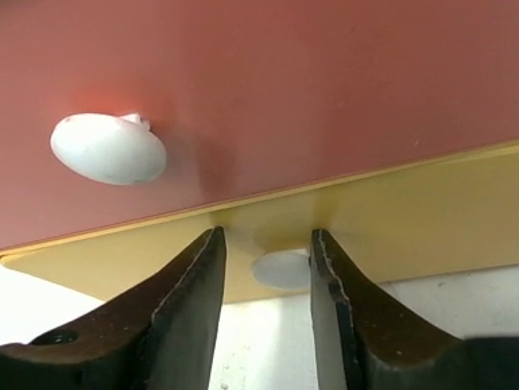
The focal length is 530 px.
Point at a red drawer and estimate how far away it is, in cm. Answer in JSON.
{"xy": [310, 16], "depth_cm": 7.4}
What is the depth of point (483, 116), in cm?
9.3
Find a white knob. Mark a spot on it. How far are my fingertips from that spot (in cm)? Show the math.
Where the fingertips would meet: at (266, 242), depth ≈ 14.9 cm
White knob: at (109, 149), depth ≈ 9.5 cm
Ahead = object depth - fingertip depth = 9.5 - 14.9 = -5.4 cm
Right of the fingertips ≈ -2.6 cm
Down from the fingertips ≈ -2.3 cm
Total distance = √(ahead² + right² + down²) = √((-5.4)² + (-2.6)² + (-2.3)²) = 6.4 cm
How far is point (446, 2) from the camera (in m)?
0.071
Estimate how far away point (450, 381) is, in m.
0.037
